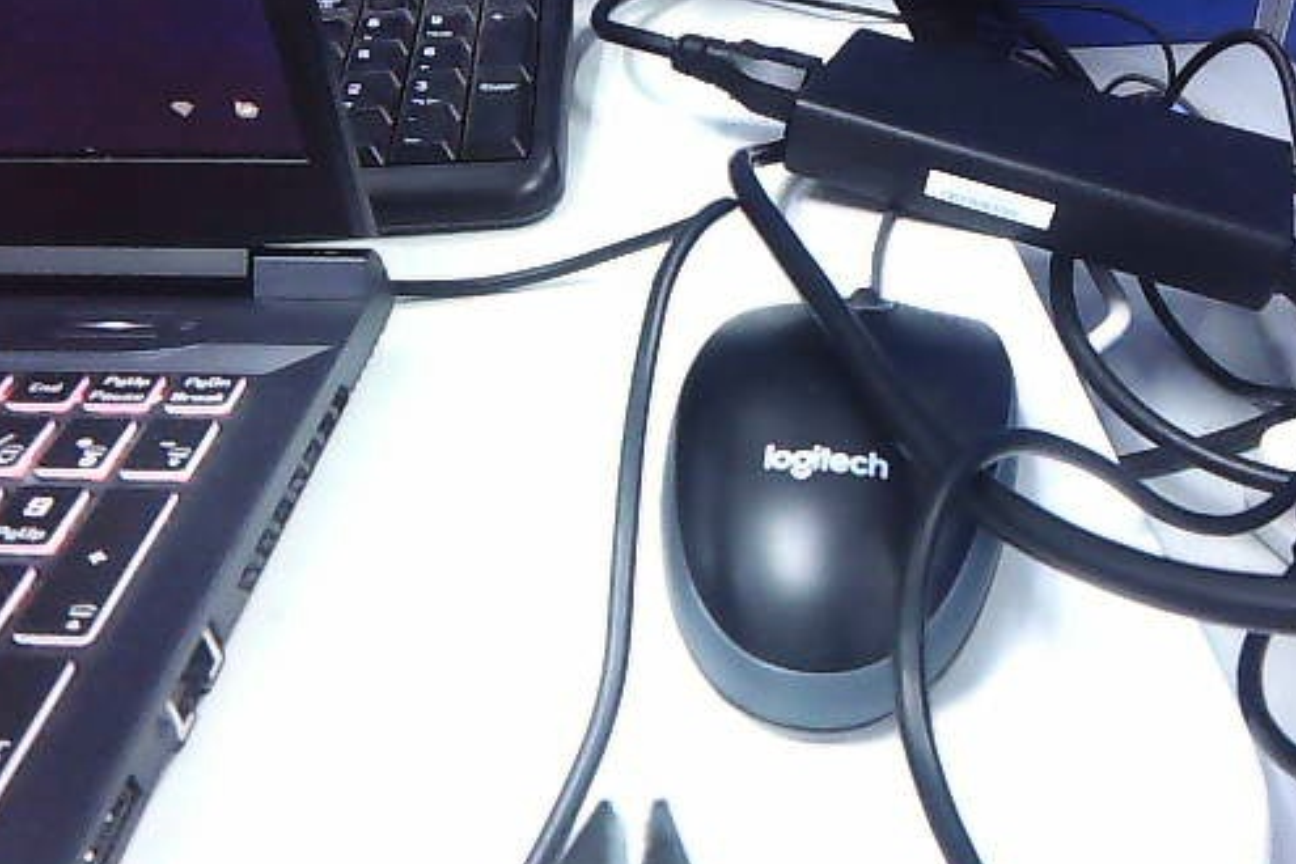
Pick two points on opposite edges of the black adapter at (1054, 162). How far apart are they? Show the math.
Physical span ~ 12.6 cm
Edges: (797, 93), (1292, 227)
Span in pixels = sqrt((1292 - 797)**2 + (227 - 93)**2) = 513 px
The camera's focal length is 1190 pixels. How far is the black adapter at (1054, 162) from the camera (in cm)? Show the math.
Distance from the camera = focal length * physical span / span in pixels = 1190 * 12.6 / 513 = 29.2 cm
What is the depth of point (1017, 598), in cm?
20.1
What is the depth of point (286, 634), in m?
0.204
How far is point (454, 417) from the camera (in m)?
0.251
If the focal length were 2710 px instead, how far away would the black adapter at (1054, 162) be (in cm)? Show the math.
Distance from the camera = focal length * physical span / span in pixels = 2710 * 12.6 / 513 = 66.6 cm
